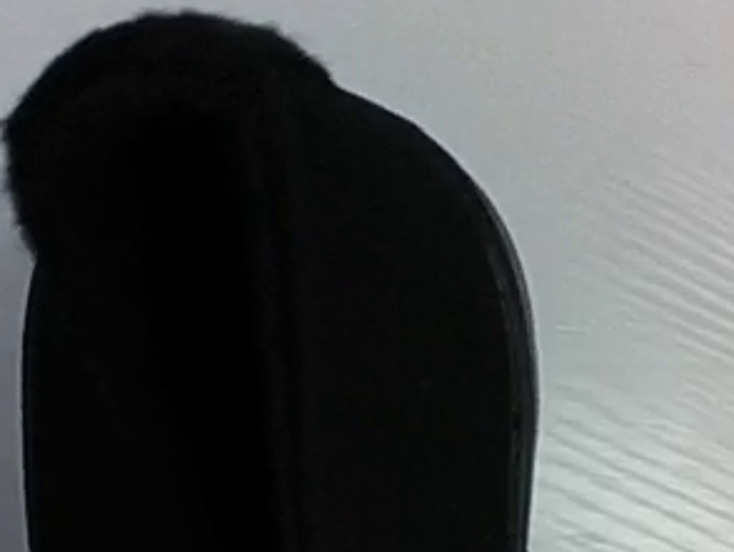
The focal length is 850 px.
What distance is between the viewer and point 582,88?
0.222 meters

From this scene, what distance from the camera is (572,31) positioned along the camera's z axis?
22.5 centimetres

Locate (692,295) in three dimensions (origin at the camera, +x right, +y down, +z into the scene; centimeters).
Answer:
(8.6, 0.4, 21.4)

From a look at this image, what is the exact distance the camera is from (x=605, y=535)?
0.665 ft

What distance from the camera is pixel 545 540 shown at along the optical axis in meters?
0.202

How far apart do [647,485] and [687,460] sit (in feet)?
0.043

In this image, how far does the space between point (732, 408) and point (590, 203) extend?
66 mm

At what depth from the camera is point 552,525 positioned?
0.203 metres

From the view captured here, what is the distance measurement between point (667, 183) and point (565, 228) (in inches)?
1.29

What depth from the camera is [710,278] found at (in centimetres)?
21.5

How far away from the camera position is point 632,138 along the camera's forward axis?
22.0cm

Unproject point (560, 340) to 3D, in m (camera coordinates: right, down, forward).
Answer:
(0.049, 0.016, 0.210)

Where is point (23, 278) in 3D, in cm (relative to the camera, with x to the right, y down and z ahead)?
(-8.8, -0.1, 20.7)

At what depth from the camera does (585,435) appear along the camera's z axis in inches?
8.14

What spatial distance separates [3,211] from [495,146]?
0.129 m

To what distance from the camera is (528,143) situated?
0.717ft

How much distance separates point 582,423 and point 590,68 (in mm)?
95
